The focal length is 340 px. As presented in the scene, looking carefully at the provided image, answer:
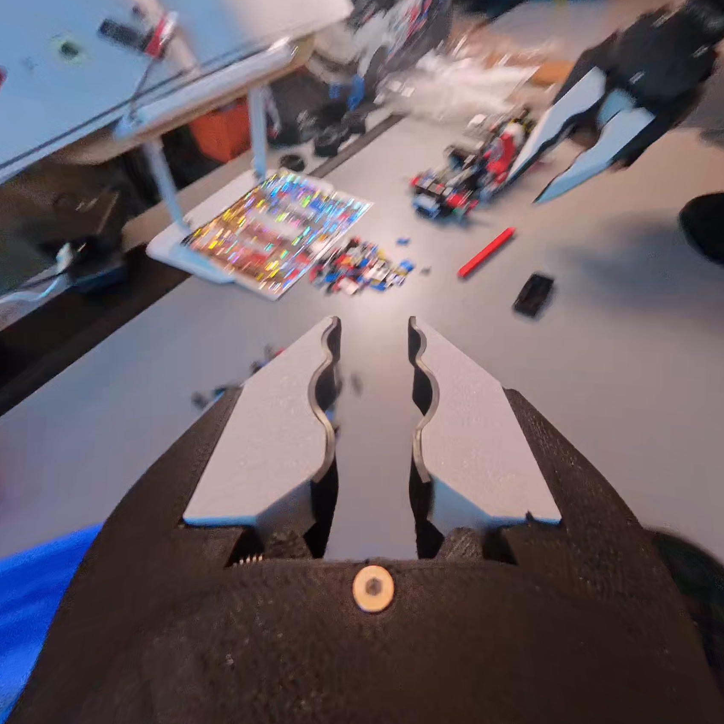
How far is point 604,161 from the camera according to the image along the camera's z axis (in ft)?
0.941

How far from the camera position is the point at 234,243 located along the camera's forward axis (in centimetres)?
42.9

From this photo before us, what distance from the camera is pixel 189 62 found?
0.978 feet

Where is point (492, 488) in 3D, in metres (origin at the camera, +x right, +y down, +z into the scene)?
(0.026, 0.025, 0.068)

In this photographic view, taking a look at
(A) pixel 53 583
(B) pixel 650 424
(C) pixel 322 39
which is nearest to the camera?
(A) pixel 53 583

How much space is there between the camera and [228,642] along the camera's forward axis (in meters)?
0.046

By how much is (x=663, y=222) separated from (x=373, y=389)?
0.397 metres

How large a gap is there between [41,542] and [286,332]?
0.243m

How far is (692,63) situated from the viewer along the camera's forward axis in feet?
0.827

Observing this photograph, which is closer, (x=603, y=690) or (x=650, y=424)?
(x=603, y=690)

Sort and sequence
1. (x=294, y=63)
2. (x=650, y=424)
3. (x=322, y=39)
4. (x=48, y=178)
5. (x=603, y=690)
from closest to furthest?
(x=603, y=690), (x=650, y=424), (x=294, y=63), (x=322, y=39), (x=48, y=178)

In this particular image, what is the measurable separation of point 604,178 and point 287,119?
19.05 inches

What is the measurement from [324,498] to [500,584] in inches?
1.45

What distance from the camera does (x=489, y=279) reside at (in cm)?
36.3

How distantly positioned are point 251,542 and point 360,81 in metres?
0.732

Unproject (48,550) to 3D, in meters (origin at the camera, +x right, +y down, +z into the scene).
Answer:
(-0.138, 0.083, 0.161)

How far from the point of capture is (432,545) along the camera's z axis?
233mm

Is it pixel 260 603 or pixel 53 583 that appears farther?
pixel 53 583

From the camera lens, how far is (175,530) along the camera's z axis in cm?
6.3

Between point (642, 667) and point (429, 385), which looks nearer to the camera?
point (642, 667)

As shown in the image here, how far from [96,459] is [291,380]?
0.958 ft

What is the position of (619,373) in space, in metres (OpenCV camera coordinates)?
(0.220, 0.010, 0.285)

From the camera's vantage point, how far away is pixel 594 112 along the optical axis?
0.978ft
